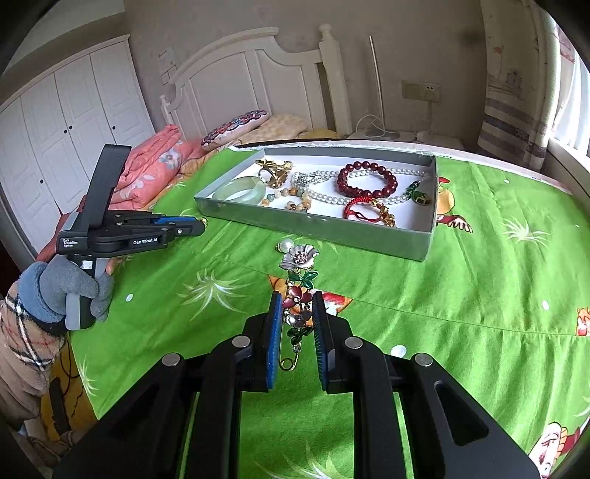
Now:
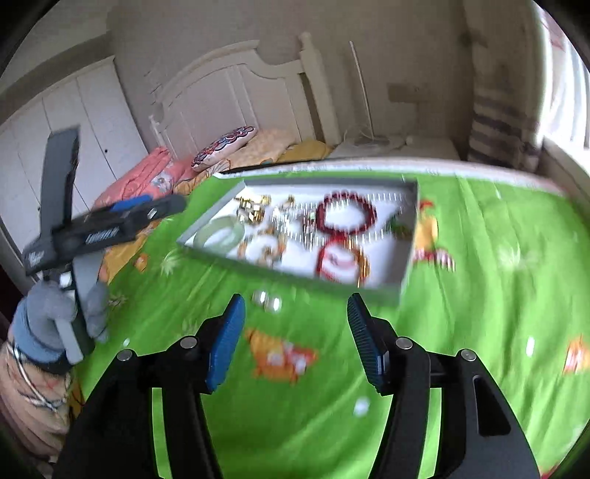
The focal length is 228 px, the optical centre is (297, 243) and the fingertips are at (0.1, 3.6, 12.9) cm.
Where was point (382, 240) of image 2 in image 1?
[404, 203]
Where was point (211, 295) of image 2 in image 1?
[231, 247]
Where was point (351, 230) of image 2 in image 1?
[374, 193]
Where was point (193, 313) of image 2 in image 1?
[209, 264]
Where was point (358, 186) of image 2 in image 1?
[378, 160]
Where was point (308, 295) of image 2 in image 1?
[335, 244]
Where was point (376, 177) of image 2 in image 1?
[395, 153]
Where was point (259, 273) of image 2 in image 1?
[285, 223]
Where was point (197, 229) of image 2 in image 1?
[215, 188]
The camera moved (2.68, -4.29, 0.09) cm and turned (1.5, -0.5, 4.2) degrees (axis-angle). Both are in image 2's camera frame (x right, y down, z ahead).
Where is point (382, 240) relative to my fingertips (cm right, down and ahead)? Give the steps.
Match in image 1: (404, 203)
Lens distortion: too large to triangulate
Depth ≈ 22.8 cm
Right of the camera ≈ 9.0 cm
Down from the camera ≈ -0.4 cm
From the fingertips = (right, down, depth) - fingertips = (9.0, -0.4, 22.8) - (0.1, 3.6, 12.9) = (8.9, -4.0, 9.9) cm
Is that point where the fingertips would close? no
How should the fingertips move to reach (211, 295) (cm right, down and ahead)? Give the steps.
Match in image 1: (231, 247)
Lens distortion: too large to triangulate
Depth ≈ 23.7 cm
Right of the camera ≈ -9.5 cm
Down from the camera ≈ 5.8 cm
From the fingertips = (right, down, depth) - fingertips = (-9.5, 5.8, 23.7) - (0.1, 3.6, 12.9) = (-9.6, 2.2, 10.8) cm
Is that point where the fingertips would close? no
